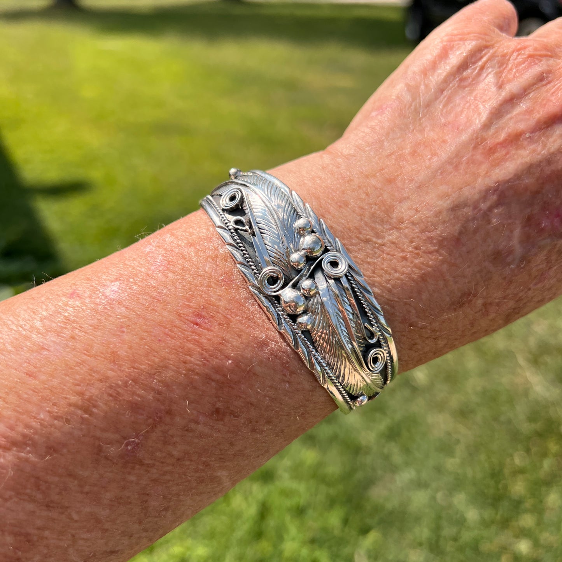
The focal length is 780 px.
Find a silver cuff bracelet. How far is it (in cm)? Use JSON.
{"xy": [305, 285], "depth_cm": 17.3}
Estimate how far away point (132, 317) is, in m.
0.169
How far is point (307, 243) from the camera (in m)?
0.175
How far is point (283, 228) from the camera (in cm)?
17.6
